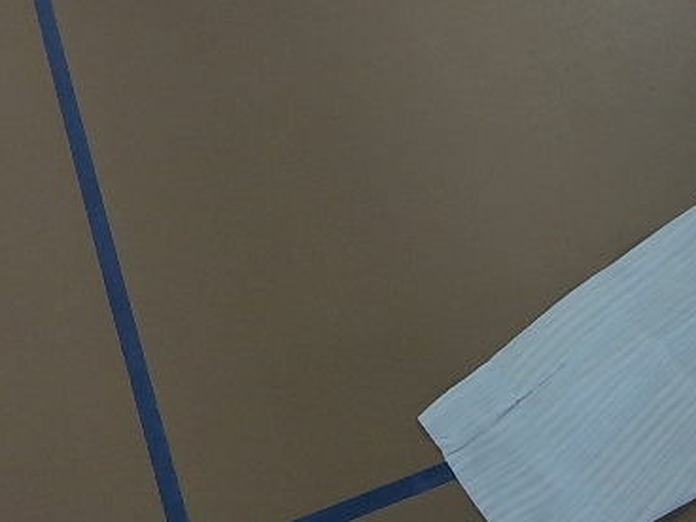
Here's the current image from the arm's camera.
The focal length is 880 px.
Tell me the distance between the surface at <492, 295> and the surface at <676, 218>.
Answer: about 0.119 metres
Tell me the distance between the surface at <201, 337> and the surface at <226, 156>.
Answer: about 0.107 metres
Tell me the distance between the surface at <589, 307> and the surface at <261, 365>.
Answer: about 0.181 metres
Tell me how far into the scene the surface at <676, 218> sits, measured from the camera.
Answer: about 0.497 metres
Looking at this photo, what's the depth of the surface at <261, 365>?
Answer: about 0.475 metres
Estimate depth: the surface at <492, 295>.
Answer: about 0.485 metres
